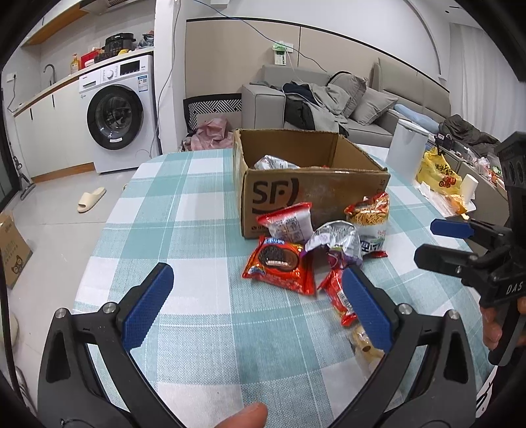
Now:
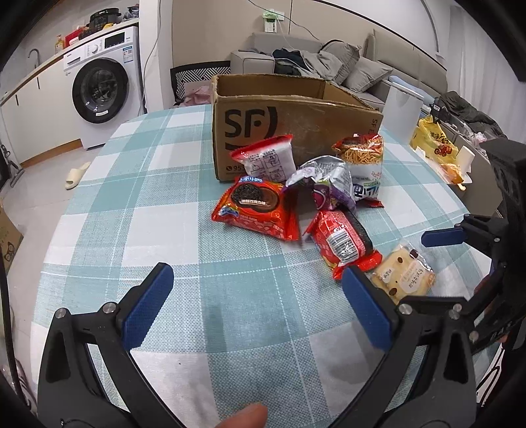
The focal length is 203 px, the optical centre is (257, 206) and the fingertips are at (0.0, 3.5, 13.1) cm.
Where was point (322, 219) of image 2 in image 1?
[334, 276]
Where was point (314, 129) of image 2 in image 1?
[330, 194]
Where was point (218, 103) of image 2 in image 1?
[248, 175]
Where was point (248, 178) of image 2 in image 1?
[272, 240]
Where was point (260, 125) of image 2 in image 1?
[284, 194]
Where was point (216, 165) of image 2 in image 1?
[242, 225]
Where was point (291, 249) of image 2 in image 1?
[307, 300]
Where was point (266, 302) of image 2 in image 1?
[288, 344]
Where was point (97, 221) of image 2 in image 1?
[130, 268]
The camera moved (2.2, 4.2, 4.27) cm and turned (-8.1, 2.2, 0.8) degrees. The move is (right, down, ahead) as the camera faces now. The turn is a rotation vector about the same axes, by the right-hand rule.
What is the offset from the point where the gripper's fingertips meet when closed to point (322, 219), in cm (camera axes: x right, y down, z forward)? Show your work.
Same point in image 1: (334, 276)
Lens distortion: too large to triangulate
Estimated depth ≈ 21.1 cm
Right of the camera ≈ 7.0 cm
Down from the camera ≈ 1.3 cm
Offset = (right, down, depth) − fingertips = (7.0, 1.3, 21.1) − (0.0, 3.5, 13.1) = (7.0, -2.2, 8.0) cm
Between the fingers? no
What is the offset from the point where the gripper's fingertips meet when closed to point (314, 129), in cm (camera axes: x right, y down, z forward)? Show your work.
Same point in image 1: (330, 194)
Lens distortion: too large to triangulate
Estimated depth ≈ 25.0 cm
Right of the camera ≈ 7.7 cm
Down from the camera ≈ -10.4 cm
Offset = (right, down, depth) − fingertips = (7.7, -10.4, 25.0) − (0.0, 3.5, 13.1) = (7.7, -13.9, 11.9) cm
Between the fingers? no
